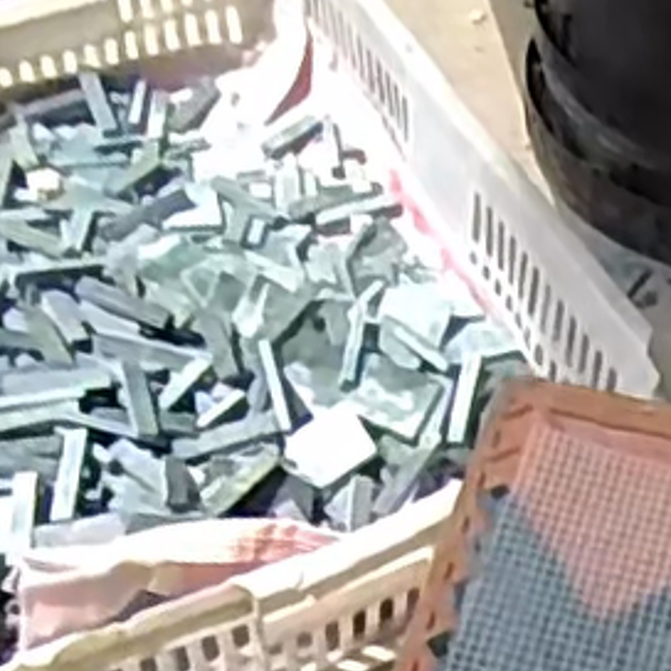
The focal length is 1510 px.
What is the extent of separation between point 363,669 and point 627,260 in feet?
1.192

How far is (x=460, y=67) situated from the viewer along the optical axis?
1.178 m

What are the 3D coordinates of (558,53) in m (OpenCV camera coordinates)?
(0.150, -0.190, 1.011)

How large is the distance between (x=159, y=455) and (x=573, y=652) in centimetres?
40.6

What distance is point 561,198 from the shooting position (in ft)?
3.496

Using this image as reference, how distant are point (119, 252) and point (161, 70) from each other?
20.5 centimetres

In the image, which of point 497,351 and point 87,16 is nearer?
point 497,351

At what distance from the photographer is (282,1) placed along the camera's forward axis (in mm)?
1117

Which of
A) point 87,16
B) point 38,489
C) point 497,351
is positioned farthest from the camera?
point 87,16

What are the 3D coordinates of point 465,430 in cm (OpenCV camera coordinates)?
(7.6, 5.6, 88.7)

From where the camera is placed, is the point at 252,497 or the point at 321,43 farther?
the point at 321,43

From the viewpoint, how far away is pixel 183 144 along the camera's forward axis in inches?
42.38

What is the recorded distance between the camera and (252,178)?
105.1 cm

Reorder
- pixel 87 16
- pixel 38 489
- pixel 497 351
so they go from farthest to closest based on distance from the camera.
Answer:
pixel 87 16, pixel 497 351, pixel 38 489

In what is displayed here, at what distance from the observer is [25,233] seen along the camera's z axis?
3.237ft

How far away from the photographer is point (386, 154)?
1043 millimetres

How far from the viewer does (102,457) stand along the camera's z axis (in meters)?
0.843

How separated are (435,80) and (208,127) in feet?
0.677

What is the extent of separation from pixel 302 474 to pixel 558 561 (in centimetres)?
35.7

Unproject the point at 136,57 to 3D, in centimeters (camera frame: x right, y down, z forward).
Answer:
(-14.0, -19.8, 110.8)

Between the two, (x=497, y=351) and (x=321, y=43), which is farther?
(x=321, y=43)

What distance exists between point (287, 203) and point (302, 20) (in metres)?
0.162

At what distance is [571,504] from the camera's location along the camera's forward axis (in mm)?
517
